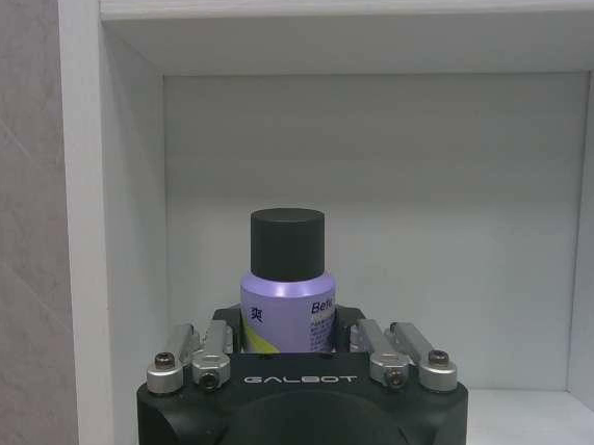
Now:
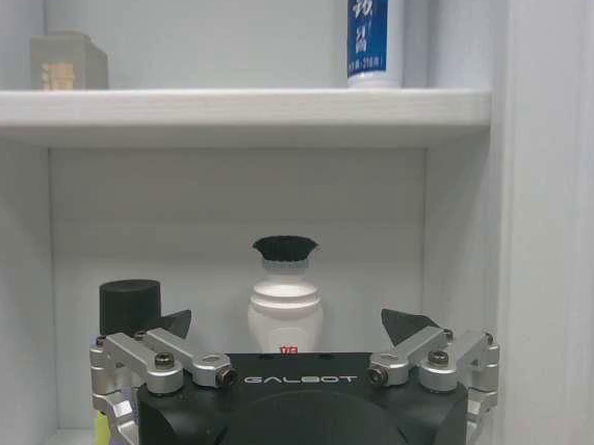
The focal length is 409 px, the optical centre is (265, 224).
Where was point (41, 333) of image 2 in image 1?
[160, 276]
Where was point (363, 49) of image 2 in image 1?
out of view
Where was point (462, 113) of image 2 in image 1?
out of view
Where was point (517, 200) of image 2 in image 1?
out of view
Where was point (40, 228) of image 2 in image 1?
[158, 161]
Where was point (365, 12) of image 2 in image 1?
out of view
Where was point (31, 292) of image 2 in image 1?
[154, 230]
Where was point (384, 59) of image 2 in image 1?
out of view
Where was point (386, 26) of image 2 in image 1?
out of view
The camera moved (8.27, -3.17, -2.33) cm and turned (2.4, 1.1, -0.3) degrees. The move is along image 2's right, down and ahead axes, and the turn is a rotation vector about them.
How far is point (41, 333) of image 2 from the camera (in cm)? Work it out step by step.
In image 1: (160, 276)
Lens distortion: small
Without the rotation = (160, 276) rotated by (-2.4, -1.1, 0.3) degrees = (151, 293)
Disparity in x = 151 - 41 = 110 px
Pixels from centre = 151 - 265 = -114 px
Depth = (focal length * move right - pixels from centre * move ahead) / disparity = (409 * 8.27 - (-114) * (-2.33)) / 110 = (3382.43 - 265.62) / 110 = 3116.81 / 110 = 28.3 cm
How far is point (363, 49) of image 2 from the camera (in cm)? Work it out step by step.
In image 1: out of view, so can't triangulate
Estimated depth: about 23.7 cm
